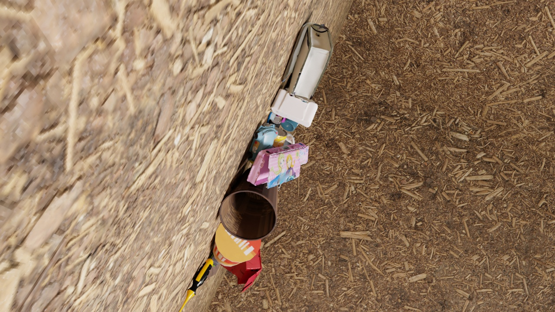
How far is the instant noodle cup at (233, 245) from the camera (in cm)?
110.4
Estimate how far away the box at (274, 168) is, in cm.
96.4
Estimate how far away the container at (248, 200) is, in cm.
97.1
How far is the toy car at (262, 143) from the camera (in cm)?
92.2
